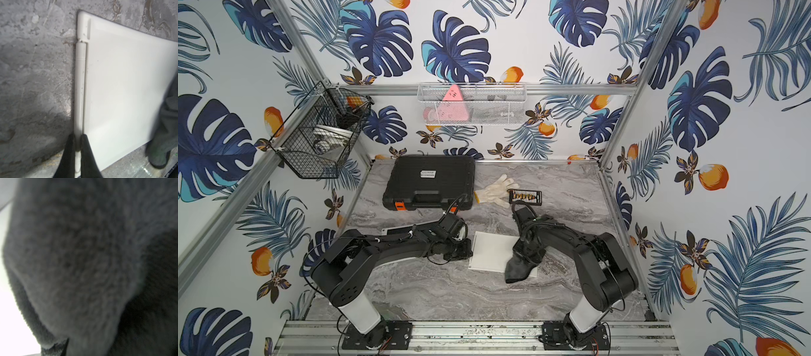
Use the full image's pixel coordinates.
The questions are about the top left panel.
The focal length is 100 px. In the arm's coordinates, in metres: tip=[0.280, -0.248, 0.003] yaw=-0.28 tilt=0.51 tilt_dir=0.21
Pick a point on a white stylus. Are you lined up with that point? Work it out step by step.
White stylus: at (80, 84)
Spot straight below the gripper: (78, 141)
Error right in the picture ≈ -0.002 m
Error up in the picture ≈ 0.055 m
Picture right, in the arm's axes = (cos(yaw), sin(yaw)) = (cos(-0.28), sin(-0.28)) = (0.961, -0.276)
Picture up, in the arm's axes = (-sin(yaw), cos(yaw)) = (0.276, 0.961)
Move = error right × picture right + error up × picture up = -0.002 × (0.961, -0.276) + 0.055 × (0.276, 0.961) = (0.013, 0.053) m
Target = tip + move = (0.280, -0.248) + (0.013, 0.053) = (0.293, -0.195) m
Distance to move = √(0.013² + 0.053²) = 0.055 m
Lined up (within 0.02 m)? 0.055 ≥ 0.02, so no
